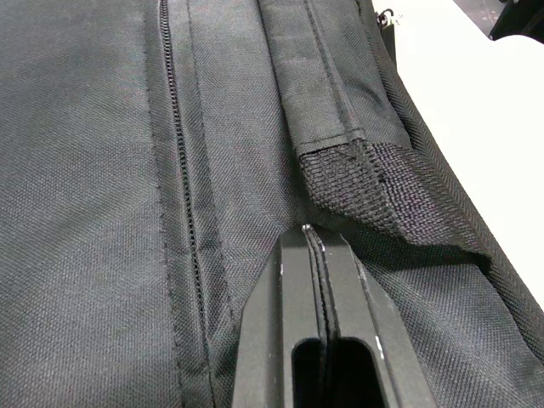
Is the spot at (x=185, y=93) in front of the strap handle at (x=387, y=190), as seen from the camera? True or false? False
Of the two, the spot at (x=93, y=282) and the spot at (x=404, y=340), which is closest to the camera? The nearer one is the spot at (x=404, y=340).
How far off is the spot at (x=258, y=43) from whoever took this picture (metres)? The spot at (x=258, y=43) sits about 0.13m away.
